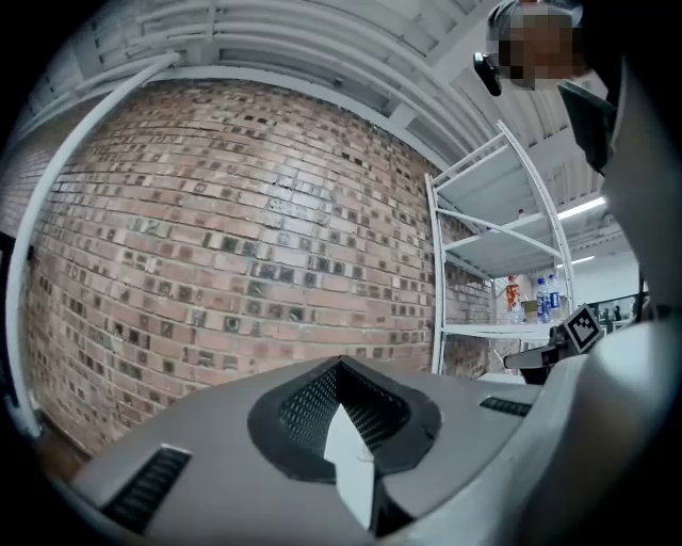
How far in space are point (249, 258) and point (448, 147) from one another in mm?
2006

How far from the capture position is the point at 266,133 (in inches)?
22.86

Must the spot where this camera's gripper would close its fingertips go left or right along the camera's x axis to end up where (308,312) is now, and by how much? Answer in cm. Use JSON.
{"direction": "left", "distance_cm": 11.9}

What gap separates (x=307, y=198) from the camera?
604mm

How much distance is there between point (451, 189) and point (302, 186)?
3.067 ft

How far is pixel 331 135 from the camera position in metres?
0.735

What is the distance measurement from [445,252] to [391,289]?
1.475ft

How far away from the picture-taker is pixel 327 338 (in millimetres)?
533

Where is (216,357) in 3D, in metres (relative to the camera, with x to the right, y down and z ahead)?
(-0.376, 0.263, 0.379)

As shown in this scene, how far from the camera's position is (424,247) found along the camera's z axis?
2.762 ft

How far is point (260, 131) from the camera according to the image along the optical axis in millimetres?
569

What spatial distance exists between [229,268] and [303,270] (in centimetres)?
24.1

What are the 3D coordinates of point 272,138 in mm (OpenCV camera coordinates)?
(-321, -619, 588)

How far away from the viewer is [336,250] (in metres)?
0.612

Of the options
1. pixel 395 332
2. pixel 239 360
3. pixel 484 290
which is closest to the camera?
pixel 239 360

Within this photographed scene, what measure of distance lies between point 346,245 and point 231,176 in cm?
53.0

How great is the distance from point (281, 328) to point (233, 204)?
462mm

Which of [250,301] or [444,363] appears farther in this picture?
[444,363]

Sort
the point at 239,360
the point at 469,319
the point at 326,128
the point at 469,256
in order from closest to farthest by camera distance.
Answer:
the point at 239,360, the point at 326,128, the point at 469,256, the point at 469,319

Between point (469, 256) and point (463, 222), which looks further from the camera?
point (463, 222)

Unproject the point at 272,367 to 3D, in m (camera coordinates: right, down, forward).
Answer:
(-0.218, 0.305, 0.441)

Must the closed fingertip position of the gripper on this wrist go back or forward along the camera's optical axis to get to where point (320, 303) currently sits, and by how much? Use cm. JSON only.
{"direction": "forward", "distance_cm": 43.7}

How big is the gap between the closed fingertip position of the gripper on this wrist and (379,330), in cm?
56.7

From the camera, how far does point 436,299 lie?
2.461 feet

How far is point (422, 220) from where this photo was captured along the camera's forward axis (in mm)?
888

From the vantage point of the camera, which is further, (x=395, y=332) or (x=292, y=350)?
(x=395, y=332)

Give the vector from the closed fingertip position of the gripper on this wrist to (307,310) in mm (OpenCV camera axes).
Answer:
(-122, 80, 414)
